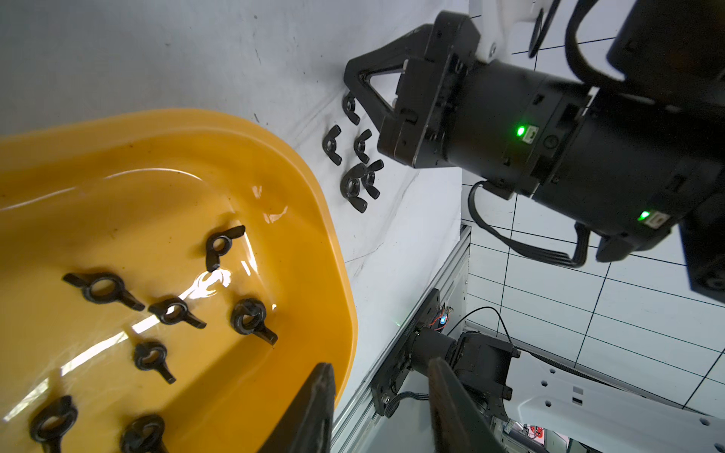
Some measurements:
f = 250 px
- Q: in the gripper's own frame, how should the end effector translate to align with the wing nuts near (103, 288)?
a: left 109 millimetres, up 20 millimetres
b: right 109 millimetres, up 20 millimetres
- a
